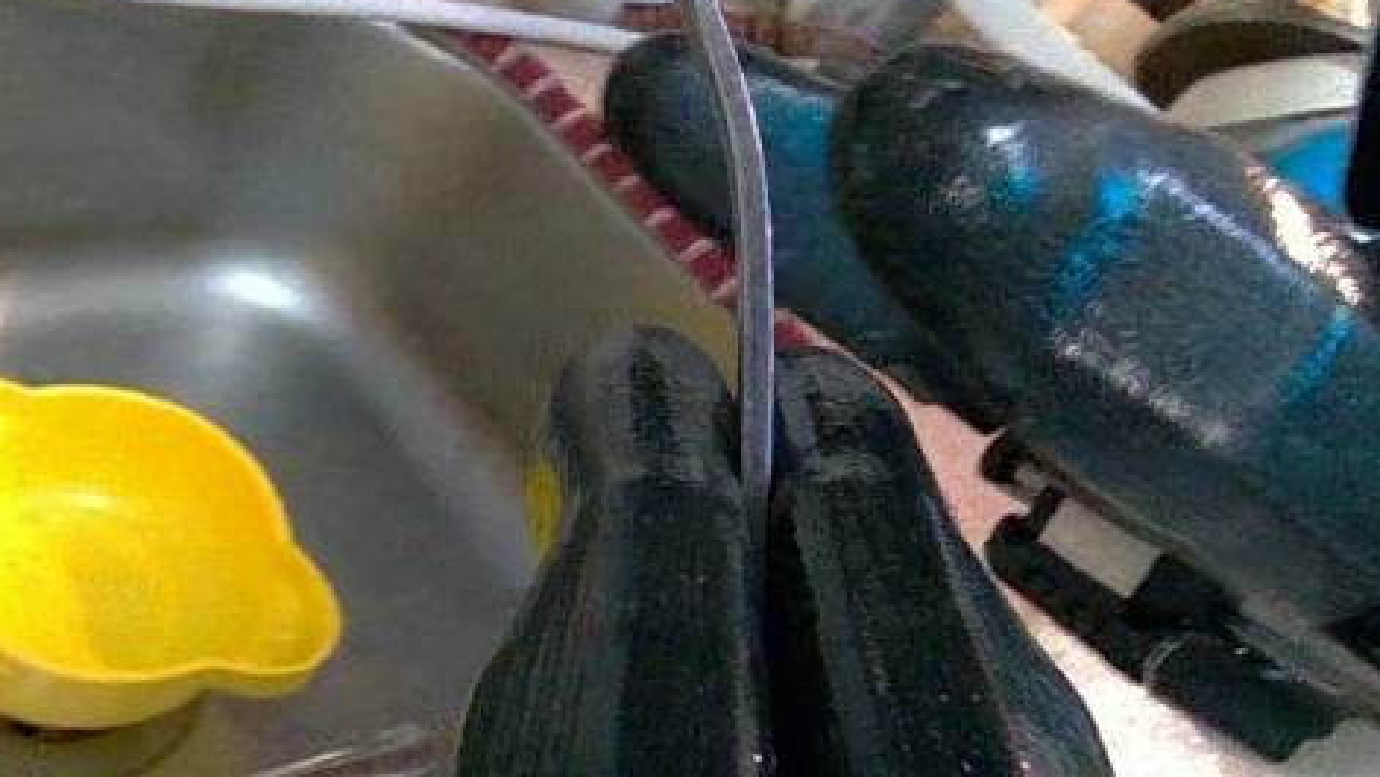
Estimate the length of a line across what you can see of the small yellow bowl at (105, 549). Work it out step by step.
True size ≈ 10.8 cm
Endpoints: (72, 385), (141, 724)
Apparent size = √((141 − 72)² + (724 − 385)²) = 346 px
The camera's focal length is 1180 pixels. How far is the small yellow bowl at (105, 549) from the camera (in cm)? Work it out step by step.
Depth = focal length × true size ÷ apparent size = 1180 × 10.8 ÷ 346 = 36.8 cm
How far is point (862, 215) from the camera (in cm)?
9.2
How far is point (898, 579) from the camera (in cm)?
6.8
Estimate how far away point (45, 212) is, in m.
0.420
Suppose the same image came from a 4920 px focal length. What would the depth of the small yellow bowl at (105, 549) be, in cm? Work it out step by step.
Depth = focal length × true size ÷ apparent size = 4920 × 10.8 ÷ 346 = 153.6 cm
